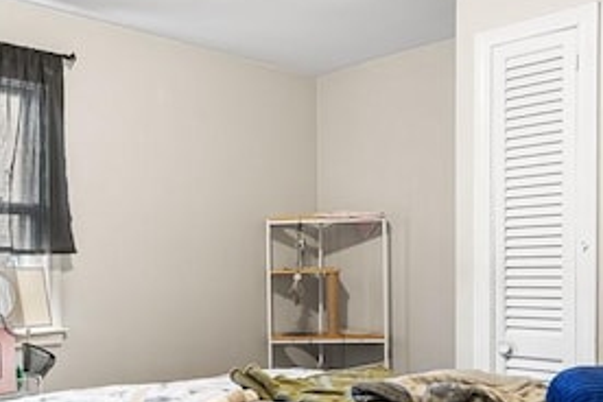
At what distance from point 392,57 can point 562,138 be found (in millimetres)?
1664

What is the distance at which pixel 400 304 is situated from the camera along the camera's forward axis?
4452 millimetres

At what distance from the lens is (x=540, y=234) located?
10.3 ft

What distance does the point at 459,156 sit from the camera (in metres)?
3.38

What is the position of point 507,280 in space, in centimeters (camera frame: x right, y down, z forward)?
(84, 35, 321)

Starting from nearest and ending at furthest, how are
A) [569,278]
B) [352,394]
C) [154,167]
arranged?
[352,394], [569,278], [154,167]

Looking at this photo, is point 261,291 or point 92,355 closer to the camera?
point 92,355

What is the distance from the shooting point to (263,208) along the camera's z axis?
4.50 meters

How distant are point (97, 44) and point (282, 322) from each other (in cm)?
207

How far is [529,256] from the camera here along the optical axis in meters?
3.16

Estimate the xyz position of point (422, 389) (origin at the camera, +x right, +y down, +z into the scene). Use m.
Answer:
(0.33, 0.54, 2.06)

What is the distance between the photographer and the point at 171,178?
3946mm

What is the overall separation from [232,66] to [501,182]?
1838 mm

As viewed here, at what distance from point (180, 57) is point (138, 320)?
1.49m

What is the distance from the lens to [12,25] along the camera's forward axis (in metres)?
3.27

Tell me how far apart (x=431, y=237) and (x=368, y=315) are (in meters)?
0.65

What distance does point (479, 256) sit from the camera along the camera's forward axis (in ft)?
10.7

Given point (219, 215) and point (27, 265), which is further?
point (219, 215)

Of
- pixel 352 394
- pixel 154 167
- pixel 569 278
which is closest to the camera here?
pixel 352 394

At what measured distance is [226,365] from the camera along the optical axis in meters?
4.14

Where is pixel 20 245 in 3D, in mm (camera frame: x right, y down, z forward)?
(-1297, 198, 3124)

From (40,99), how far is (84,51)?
41 cm
